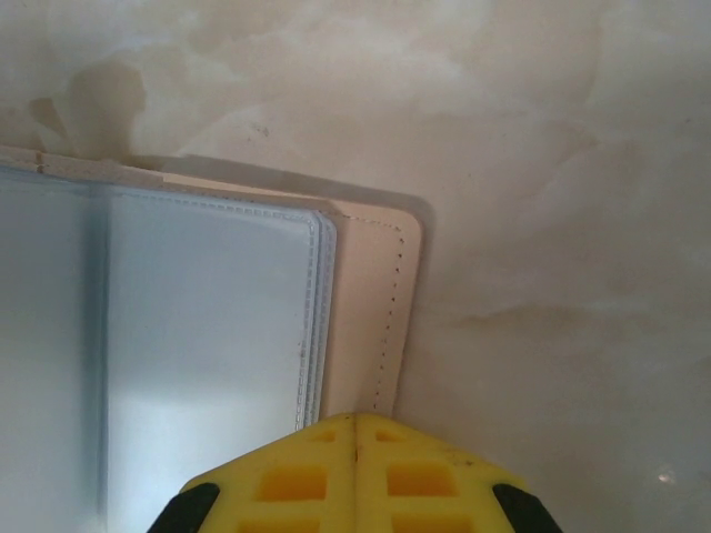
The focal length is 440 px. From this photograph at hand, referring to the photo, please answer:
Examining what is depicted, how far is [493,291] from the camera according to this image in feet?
0.271

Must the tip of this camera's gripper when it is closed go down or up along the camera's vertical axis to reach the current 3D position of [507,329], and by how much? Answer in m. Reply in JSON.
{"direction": "up", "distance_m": 0.024}

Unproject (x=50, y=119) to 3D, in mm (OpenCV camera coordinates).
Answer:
(-81, -40, 115)

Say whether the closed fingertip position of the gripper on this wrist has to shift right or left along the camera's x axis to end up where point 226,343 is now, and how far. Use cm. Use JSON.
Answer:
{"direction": "left", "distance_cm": 3.0}

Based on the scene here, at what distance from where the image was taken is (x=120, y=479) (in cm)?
11.8

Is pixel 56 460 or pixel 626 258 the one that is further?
pixel 56 460

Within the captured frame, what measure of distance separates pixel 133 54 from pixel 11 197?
0.045m

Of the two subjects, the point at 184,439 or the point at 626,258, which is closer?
the point at 626,258

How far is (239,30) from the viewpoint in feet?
0.304

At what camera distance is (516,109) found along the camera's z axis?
0.077 m

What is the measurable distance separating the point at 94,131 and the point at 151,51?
0.085ft

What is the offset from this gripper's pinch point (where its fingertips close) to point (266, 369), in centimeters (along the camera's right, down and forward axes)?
(-2.1, -1.3, 0.4)

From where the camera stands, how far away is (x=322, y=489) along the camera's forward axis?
70 millimetres

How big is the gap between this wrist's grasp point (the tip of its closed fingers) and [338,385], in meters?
0.012

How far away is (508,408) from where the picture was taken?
0.085m

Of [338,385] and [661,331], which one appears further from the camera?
[338,385]

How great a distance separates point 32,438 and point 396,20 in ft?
0.427

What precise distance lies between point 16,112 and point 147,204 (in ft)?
0.179

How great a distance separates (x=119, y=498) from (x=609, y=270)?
134 mm

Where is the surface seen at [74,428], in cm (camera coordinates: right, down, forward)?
(-7.4, 4.1, 11.4)

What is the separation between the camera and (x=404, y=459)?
7.1 centimetres

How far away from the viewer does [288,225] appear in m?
0.091

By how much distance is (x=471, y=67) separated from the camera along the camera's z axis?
0.078 m

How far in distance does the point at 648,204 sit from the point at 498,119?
29mm

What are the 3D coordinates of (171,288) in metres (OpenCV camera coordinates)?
(-0.043, 0.004, 0.103)
